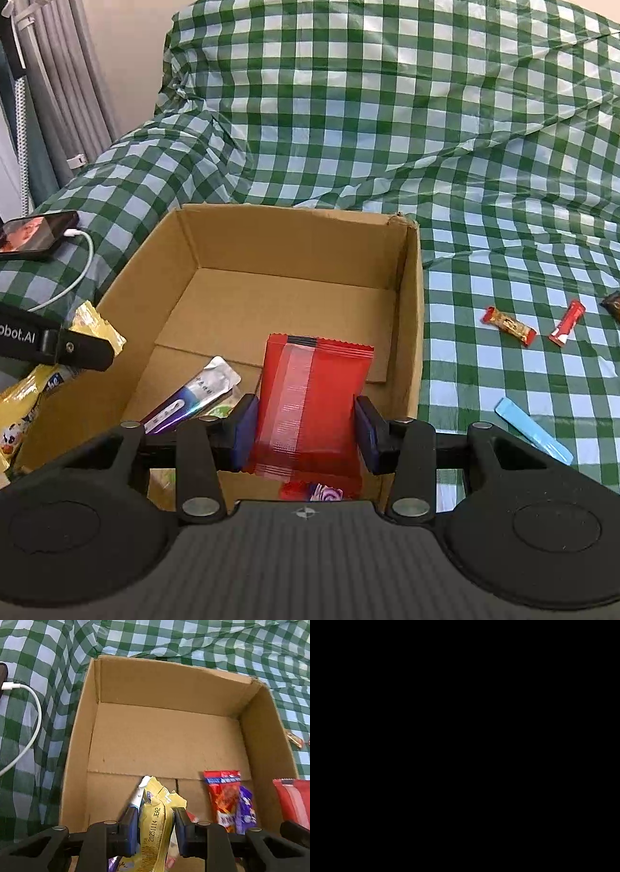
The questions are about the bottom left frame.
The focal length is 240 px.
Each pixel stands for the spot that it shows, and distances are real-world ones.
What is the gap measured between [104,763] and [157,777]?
8.0 centimetres

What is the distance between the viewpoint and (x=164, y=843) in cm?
13.7

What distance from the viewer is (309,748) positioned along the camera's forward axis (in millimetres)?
457

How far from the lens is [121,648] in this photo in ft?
1.701

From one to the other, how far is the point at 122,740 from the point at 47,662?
173mm

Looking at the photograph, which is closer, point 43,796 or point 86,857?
point 86,857

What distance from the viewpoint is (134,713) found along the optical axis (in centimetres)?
39.1

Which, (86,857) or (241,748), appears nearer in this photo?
(86,857)

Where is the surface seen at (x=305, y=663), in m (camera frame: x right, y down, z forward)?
(0.472, -0.264, 0.593)

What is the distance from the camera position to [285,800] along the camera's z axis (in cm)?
18.0

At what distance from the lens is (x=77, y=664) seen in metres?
0.458

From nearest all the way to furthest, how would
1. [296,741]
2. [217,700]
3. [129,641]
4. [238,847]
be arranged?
[238,847] → [217,700] → [296,741] → [129,641]

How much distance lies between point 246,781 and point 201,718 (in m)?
0.135

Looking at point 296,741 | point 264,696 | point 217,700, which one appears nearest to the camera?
point 264,696

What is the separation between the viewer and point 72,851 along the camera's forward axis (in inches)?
3.44

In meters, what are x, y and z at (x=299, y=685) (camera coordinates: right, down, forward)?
(0.412, -0.179, 0.561)

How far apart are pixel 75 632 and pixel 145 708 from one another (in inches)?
9.12

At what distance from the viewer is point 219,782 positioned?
1.120 ft

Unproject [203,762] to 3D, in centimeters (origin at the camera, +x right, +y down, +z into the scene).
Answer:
(7.8, 2.6, 36.6)

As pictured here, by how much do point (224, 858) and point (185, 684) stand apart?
31.7 centimetres

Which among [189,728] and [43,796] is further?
[189,728]

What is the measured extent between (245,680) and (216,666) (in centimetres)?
21.0

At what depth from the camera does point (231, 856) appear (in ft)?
0.234
